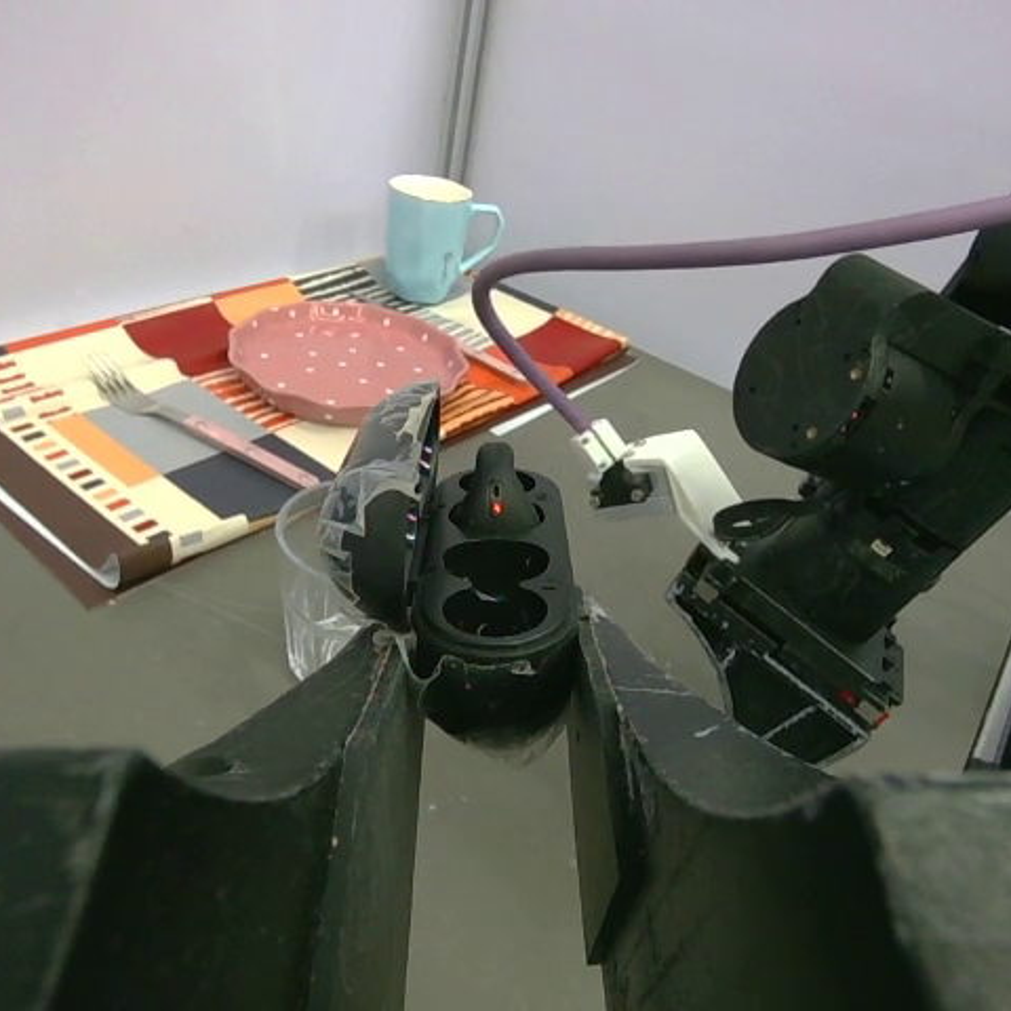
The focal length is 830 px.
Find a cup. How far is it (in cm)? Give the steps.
Position in the image: (430, 209)
Edge pixels: (441, 300), (447, 180)
Size in the image = sqrt((447 - 441)^2 + (300 - 180)^2) = 120 px
Physical size ≈ 12.0 cm
Distance = focal length * physical size / size in the image = 830 * 12.0 / 120 = 83.0 cm
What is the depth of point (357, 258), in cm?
94.7
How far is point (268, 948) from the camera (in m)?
0.056
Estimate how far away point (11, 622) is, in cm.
42.1
